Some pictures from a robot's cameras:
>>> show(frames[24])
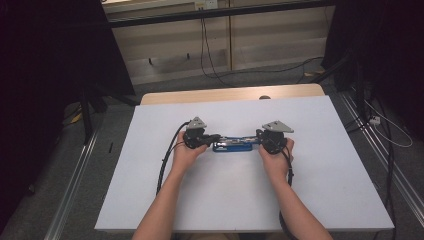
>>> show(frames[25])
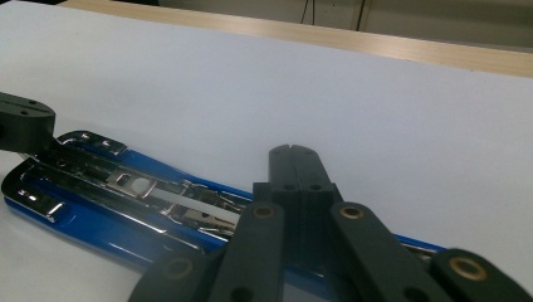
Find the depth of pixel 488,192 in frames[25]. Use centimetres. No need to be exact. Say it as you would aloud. Fifteen centimetres
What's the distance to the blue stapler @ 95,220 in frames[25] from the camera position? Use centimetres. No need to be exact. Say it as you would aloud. Thirteen centimetres
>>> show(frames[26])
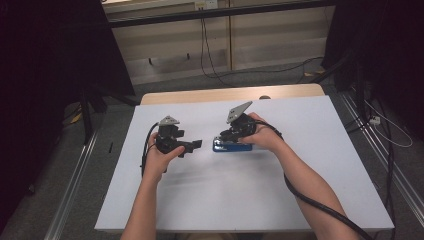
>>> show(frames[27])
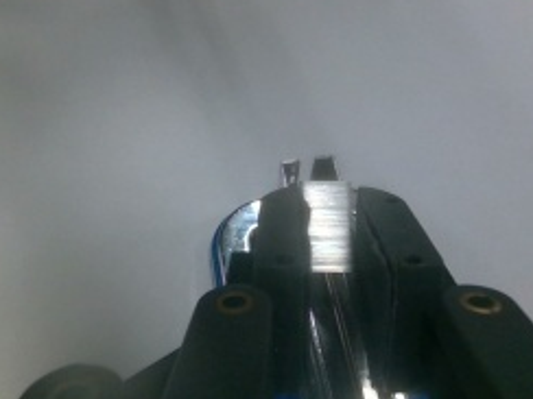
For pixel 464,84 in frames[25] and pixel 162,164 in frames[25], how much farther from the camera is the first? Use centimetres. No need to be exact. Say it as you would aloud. Seven centimetres
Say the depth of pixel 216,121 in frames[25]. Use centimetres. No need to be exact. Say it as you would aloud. Twenty centimetres
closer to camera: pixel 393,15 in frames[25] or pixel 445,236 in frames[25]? Pixel 445,236 in frames[25]
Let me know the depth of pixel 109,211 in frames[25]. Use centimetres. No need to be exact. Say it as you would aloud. Thirteen centimetres
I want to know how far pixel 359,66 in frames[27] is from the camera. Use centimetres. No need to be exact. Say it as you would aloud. Twenty centimetres
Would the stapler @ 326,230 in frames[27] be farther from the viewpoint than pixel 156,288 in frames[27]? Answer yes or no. No
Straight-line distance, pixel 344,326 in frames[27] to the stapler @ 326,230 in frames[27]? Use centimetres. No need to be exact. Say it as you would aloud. Two centimetres
